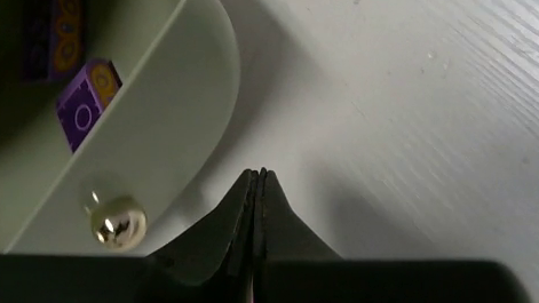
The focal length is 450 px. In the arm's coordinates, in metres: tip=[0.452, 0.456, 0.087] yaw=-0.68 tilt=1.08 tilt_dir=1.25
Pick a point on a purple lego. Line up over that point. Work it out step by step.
Purple lego: pixel (93, 87)
Spot straight below the gripper: (337, 179)
Offset right in the picture ≈ -0.122 m
Offset up in the picture ≈ 0.046 m
Picture right, in the arm's axes = (cos(yaw), sin(yaw)) = (cos(-0.68), sin(-0.68)) = (0.778, -0.629)
Picture up, in the arm's axes = (-sin(yaw), cos(yaw)) = (0.629, 0.778)
Move = offset right * picture right + offset up * picture up = -0.122 * (0.778, -0.629) + 0.046 * (0.629, 0.778) = (-0.066, 0.113) m
Target = tip + move = (0.452, 0.456) + (-0.066, 0.113) = (0.386, 0.569) m
Length of the move = sqrt((-0.066)^2 + 0.113^2) = 0.131 m
Already lined up (within 0.02 m)? 0.131 >= 0.02, so no
